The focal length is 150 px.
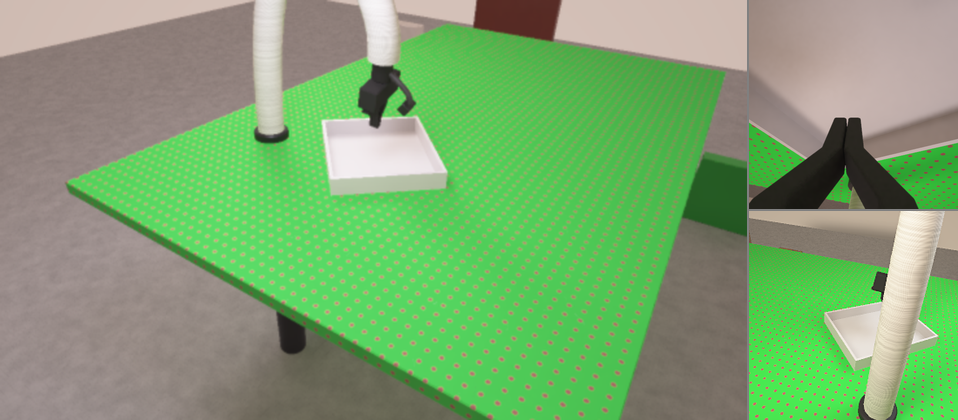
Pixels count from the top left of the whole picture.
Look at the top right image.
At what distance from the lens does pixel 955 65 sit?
0.458 feet

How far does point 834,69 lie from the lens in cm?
17.0

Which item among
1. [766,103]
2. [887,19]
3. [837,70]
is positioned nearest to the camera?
[887,19]

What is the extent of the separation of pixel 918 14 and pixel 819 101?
0.150 m

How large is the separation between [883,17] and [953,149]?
8.77 inches

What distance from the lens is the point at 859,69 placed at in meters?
0.163

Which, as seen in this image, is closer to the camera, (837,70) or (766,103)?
(837,70)

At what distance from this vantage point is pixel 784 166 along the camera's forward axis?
0.377 meters

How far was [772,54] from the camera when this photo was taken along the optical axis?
0.567 ft

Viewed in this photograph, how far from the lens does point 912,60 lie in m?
0.146

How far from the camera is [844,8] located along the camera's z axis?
5.07 inches

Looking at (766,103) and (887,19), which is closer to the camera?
(887,19)

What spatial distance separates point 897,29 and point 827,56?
0.075 meters

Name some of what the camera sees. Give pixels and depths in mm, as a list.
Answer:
- tray [868,70]: 162 mm

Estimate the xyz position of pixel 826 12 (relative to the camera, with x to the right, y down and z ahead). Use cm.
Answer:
(-2.4, -8.1, 13.4)

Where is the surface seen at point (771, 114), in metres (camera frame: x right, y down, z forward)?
(-0.115, 0.014, 0.221)

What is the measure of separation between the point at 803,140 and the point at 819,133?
2.7cm

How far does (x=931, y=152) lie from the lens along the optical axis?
0.241 metres
